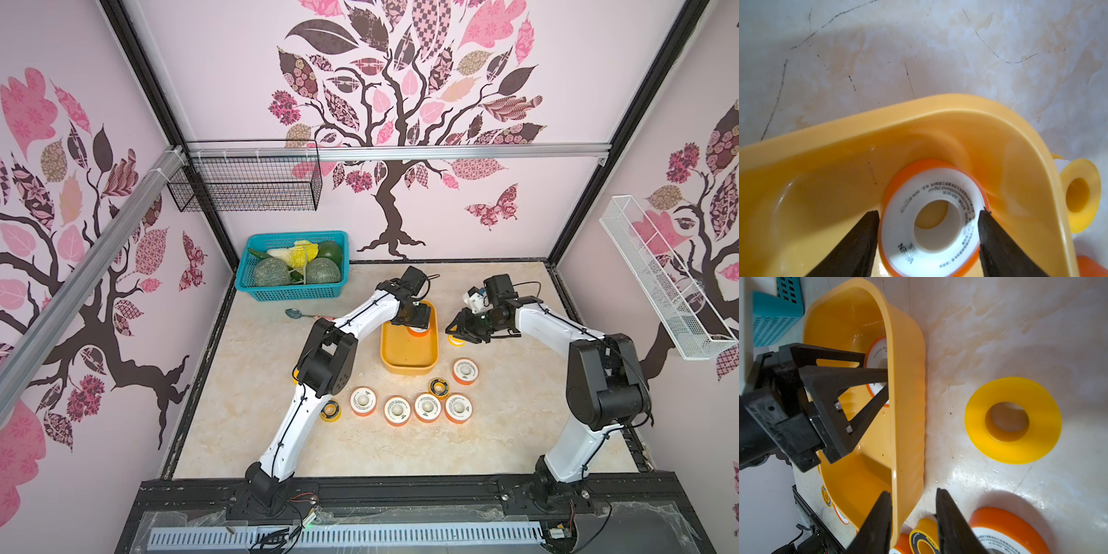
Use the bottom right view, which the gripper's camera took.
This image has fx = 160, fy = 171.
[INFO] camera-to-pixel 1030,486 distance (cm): 13.6
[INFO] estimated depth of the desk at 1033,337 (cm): 11.6
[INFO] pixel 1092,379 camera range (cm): 10.5
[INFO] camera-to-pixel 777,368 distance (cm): 11.2
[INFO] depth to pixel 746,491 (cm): 54.6
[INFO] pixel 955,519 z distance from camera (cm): 7.0
